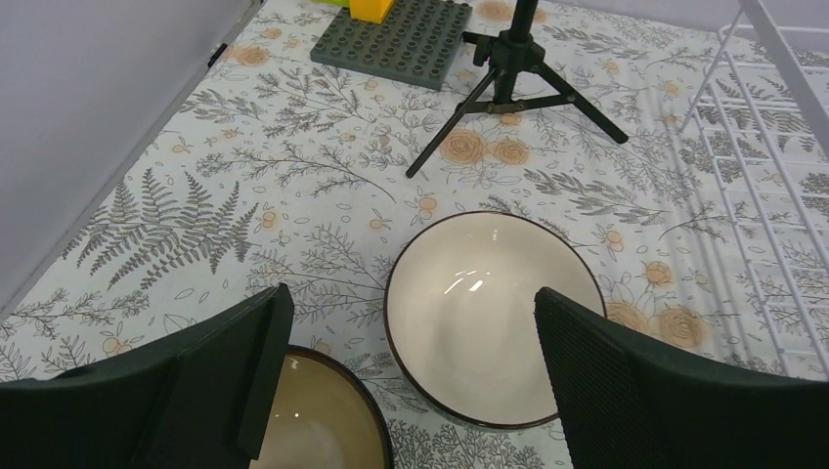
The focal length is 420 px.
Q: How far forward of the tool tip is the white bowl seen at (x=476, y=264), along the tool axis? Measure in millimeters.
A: Roughly 74 millimeters
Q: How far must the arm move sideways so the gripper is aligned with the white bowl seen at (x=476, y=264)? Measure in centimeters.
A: Right 3.9 centimeters
